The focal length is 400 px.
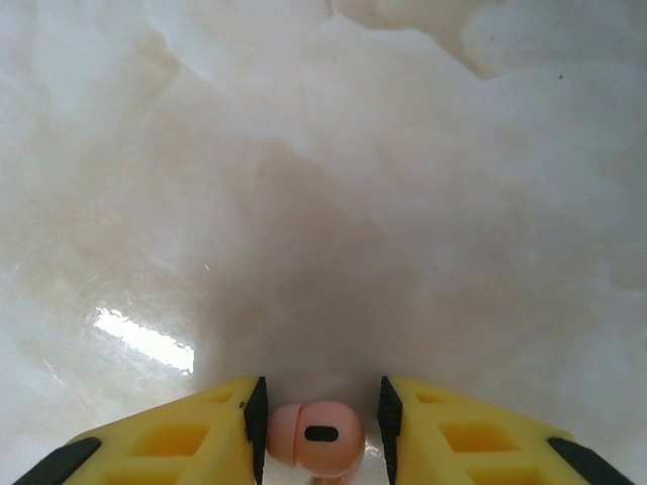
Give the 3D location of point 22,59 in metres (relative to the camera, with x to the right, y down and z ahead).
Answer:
(-0.063, -0.040, 0.083)

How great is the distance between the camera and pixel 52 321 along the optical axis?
0.091m

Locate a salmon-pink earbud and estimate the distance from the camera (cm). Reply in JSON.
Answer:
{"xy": [315, 437], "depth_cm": 8.5}

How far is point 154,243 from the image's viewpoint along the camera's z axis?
0.088m

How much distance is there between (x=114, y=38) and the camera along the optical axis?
8.2 centimetres

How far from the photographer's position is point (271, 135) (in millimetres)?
85

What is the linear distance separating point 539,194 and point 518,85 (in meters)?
0.023

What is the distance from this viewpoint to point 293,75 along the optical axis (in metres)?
0.083

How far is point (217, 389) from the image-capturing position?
0.271ft

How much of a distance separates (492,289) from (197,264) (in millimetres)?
66

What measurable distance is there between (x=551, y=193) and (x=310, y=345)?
0.063 metres

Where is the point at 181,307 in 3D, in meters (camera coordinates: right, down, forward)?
(-0.032, 0.014, 0.090)

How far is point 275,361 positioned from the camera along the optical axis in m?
0.092

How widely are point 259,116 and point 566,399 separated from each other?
95 mm

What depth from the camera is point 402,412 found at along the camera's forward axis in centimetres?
7.5
